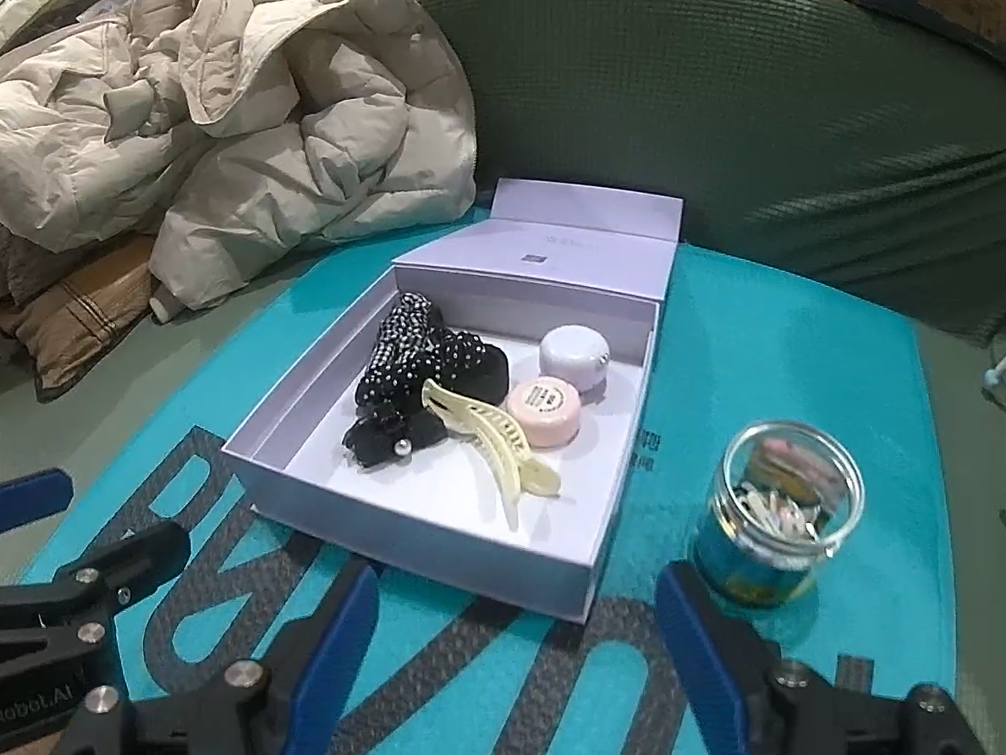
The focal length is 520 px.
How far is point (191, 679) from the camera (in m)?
0.23
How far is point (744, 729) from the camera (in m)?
0.07
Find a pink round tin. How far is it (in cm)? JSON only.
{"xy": [545, 406], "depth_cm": 33.6}
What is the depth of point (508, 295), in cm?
40.1
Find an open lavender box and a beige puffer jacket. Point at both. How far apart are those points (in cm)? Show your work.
Open lavender box: pixel (436, 550), depth ≈ 25.6 cm
Beige puffer jacket: pixel (224, 118), depth ≈ 39.6 cm
Difference in the image plane ≈ 45.8 cm
Depth difference = 39.6 - 25.6 = 14.0 cm
Straight-line distance = √(difference in the image plane² + depth difference²) = √(45.8² + 14.0²) = 47.9 cm
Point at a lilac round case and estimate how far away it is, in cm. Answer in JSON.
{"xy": [574, 354], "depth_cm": 35.3}
